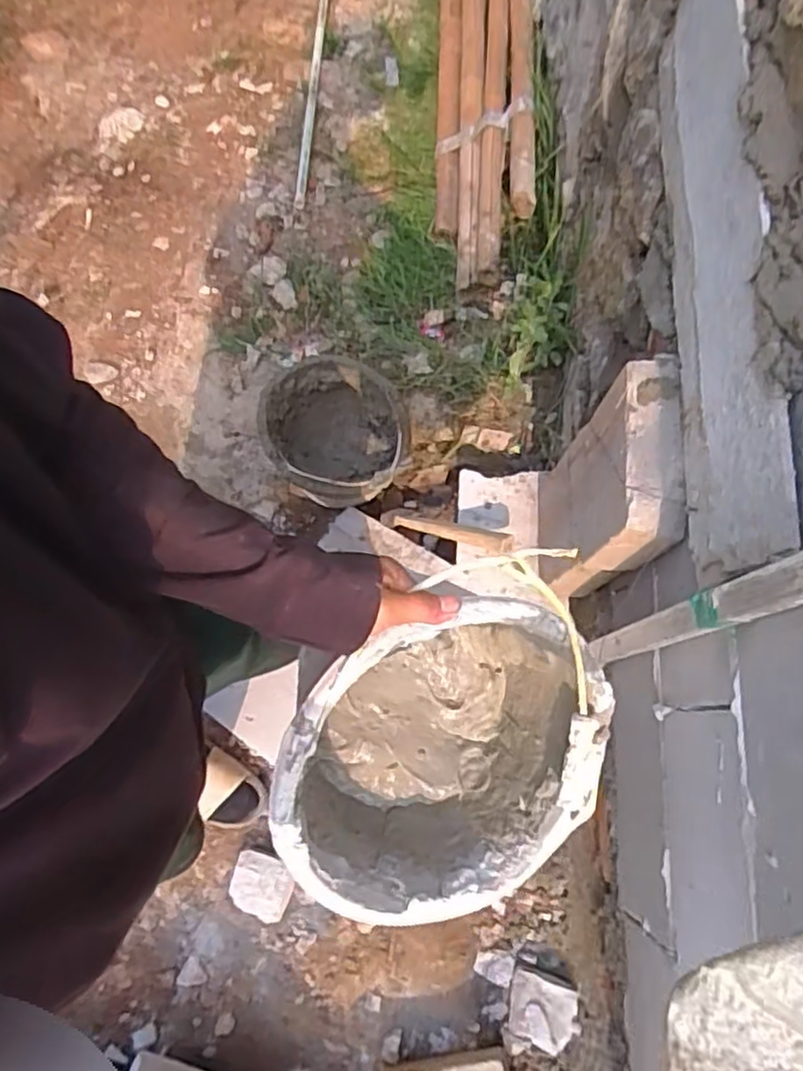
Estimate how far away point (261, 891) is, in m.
1.18
